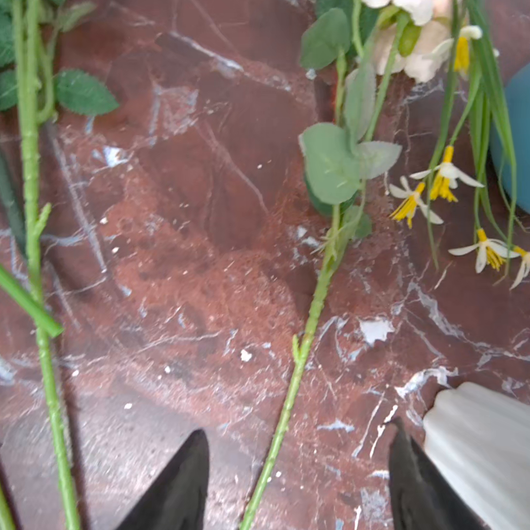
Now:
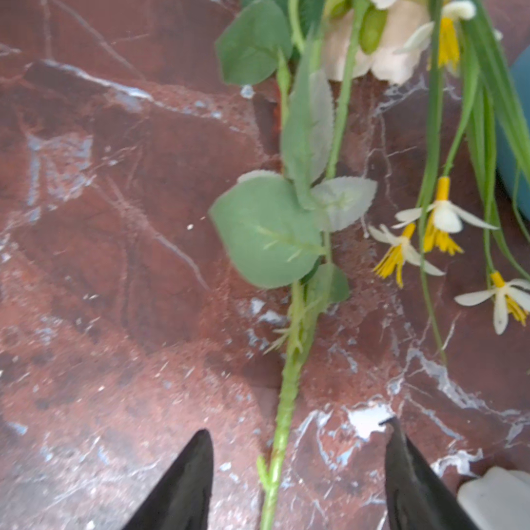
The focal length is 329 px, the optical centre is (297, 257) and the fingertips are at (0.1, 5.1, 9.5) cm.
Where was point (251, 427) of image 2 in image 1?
[288, 319]
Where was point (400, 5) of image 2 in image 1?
[431, 24]
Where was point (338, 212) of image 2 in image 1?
[370, 166]
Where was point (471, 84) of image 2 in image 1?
[474, 85]
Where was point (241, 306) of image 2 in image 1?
[290, 230]
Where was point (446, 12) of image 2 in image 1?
[463, 33]
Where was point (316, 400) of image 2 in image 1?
[337, 308]
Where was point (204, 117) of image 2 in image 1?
[278, 88]
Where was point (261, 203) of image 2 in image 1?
[327, 141]
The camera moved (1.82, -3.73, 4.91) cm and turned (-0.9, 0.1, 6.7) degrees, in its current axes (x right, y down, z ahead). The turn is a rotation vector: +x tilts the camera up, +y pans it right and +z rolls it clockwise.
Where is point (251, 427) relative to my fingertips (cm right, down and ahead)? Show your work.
Match in image 1: (288, 319)
Lens distortion: small
With the camera's turn undone = (288, 319) rotated by (0.9, -0.1, -6.7) degrees = (294, 314)
Shift in y = 314 - 427 = -113 px
Pixels from centre = 314 - 257 = 57 px
Depth = (focal length × move down - pixels from centre × move ahead) / shift = (329 × (-3.73) - 57 × 4.91) / (-113) = (-1227.17 - 279.87) / (-113) = -1507.04 / (-113) = 13.3 cm
Right of the camera ≈ -1.8 cm
Down from the camera ≈ 6.4 cm
Offset = (right, down, depth) - fingertips = (-1.8, 6.4, 13.3) - (0.1, 5.1, 9.5) = (-1.9, 1.3, 3.8) cm
Between the fingers? no
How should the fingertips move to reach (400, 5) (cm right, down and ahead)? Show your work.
Match in image 1: (431, 24)
Lens distortion: small
With the camera's turn undone = (431, 24) rotated by (0.9, -0.1, -6.7) degrees = (403, 2)
Shift in x = 403 - 400 = 3 px, too small to triangulate
Estimated depth ≈ 12.9 cm
Right of the camera ≈ 4.1 cm
Down from the camera ≈ -9.3 cm
Offset = (right, down, depth) - fingertips = (4.1, -9.3, 12.9) - (0.1, 5.1, 9.5) = (4.0, -14.4, 3.4) cm
Between the fingers? no
